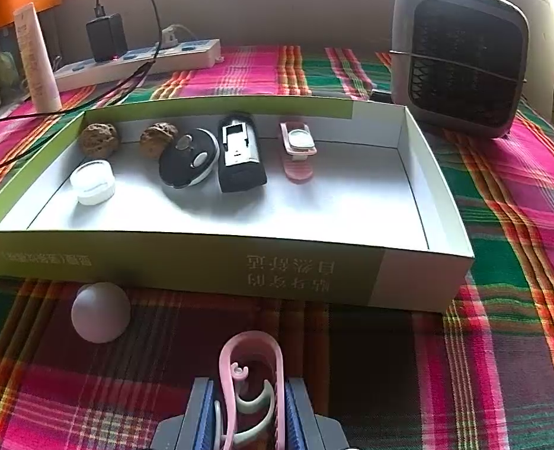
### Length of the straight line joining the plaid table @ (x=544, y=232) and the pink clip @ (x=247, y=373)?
21.0 centimeters

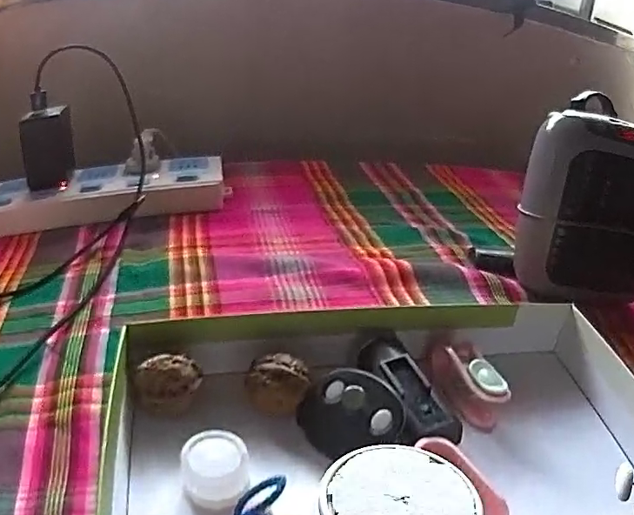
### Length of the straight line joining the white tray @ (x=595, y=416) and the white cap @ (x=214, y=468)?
19.7 centimeters

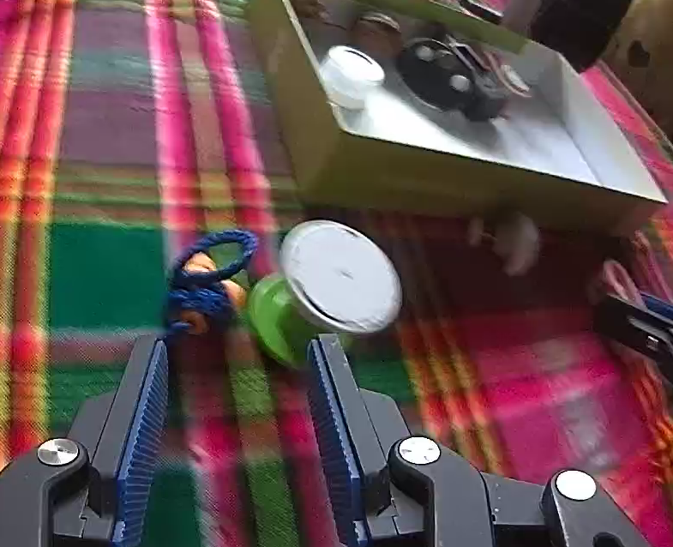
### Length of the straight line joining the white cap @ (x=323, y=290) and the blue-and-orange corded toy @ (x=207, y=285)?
3.5 centimeters

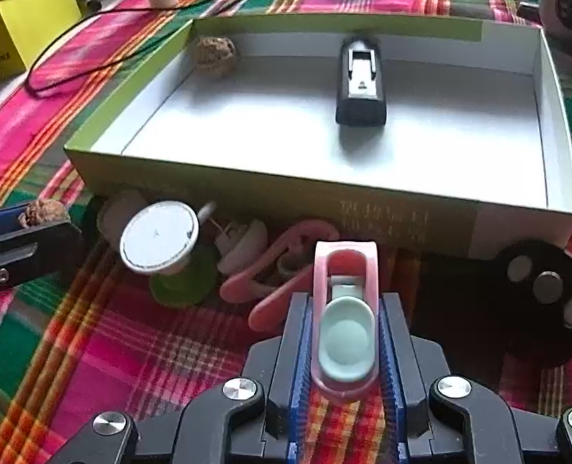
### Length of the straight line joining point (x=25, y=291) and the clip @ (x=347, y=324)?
18.4 centimeters

